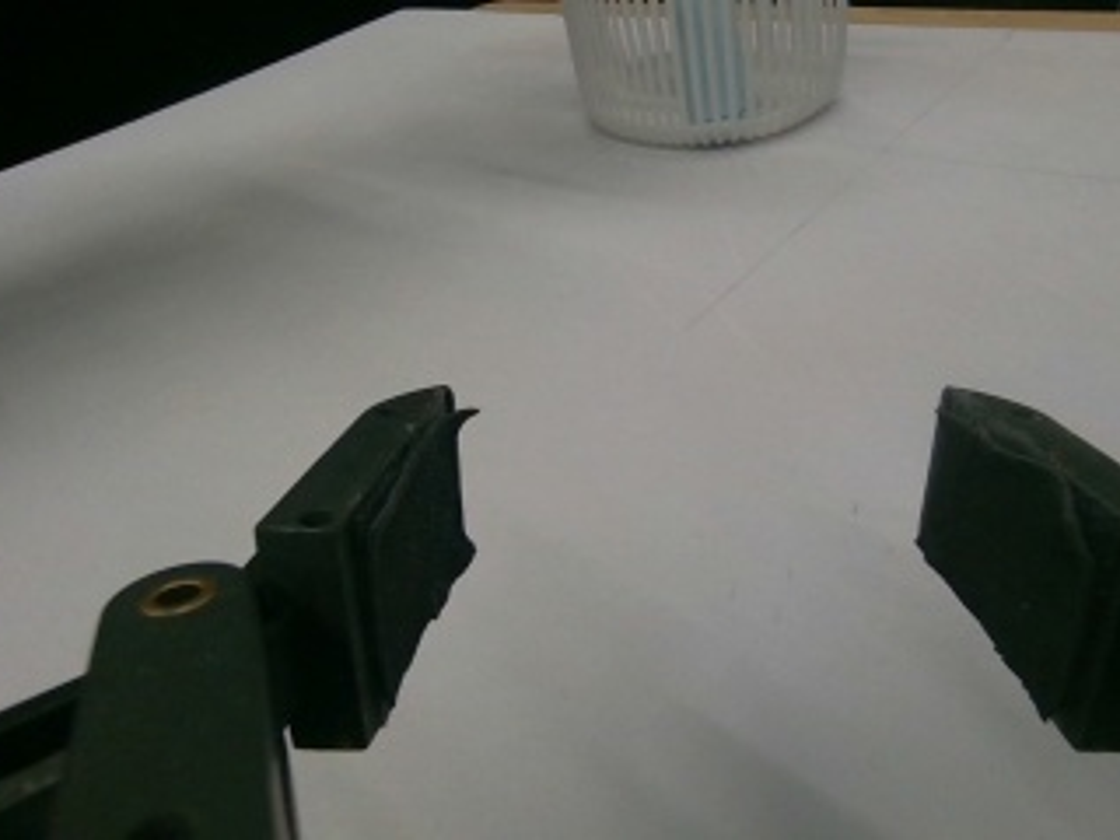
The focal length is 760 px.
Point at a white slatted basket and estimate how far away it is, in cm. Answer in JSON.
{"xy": [701, 71], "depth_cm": 30.2}
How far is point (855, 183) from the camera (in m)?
0.28
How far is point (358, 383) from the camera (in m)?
0.24
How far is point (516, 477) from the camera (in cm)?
19.7
